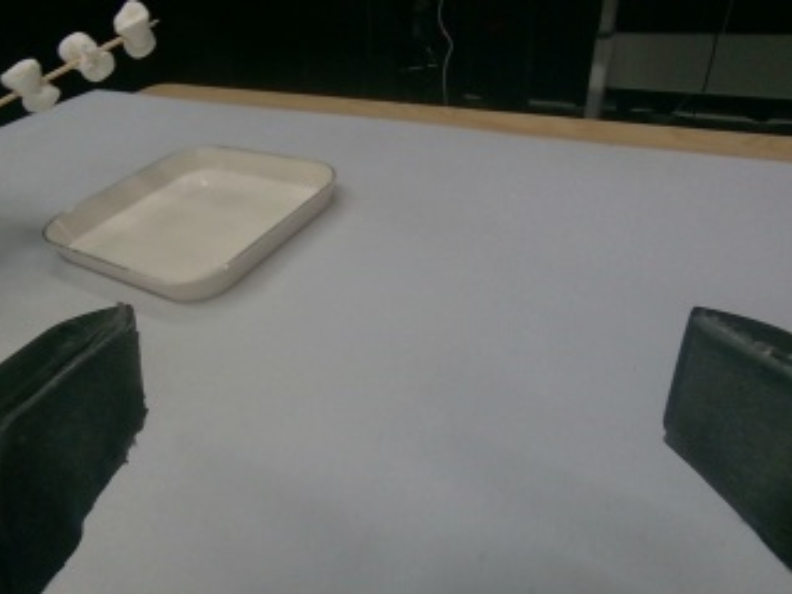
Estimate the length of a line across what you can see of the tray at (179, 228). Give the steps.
Actual span ~ 15.5 cm
Edges: (103, 272), (310, 161)
Span in the image = sqrt((310 - 103)**2 + (272 - 161)**2) = 235 px
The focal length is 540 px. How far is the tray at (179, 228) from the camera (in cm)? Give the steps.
Depth = focal length * actual span / span in the image = 540 * 15.5 / 235 = 35.6 cm
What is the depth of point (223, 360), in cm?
25.0
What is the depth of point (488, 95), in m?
1.818
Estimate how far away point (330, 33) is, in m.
1.478
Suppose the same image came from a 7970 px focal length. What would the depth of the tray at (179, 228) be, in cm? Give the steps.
Depth = focal length * actual span / span in the image = 7970 * 15.5 / 235 = 525.7 cm
